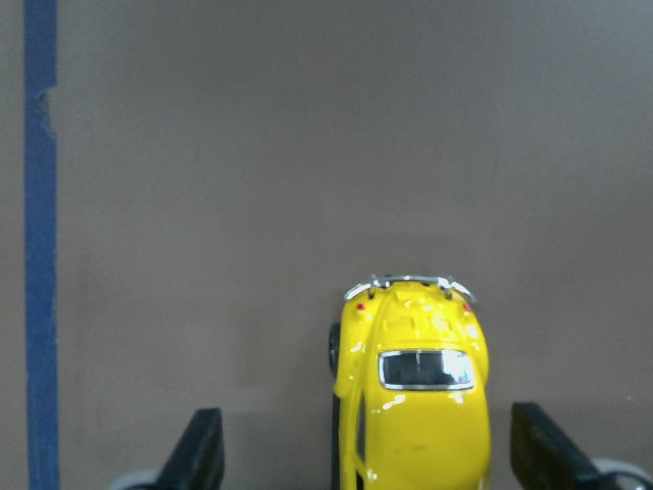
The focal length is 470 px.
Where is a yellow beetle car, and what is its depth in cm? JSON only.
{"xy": [406, 342], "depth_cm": 13.2}
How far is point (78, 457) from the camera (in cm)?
15.9
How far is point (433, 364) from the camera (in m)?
0.129
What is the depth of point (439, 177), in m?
0.160
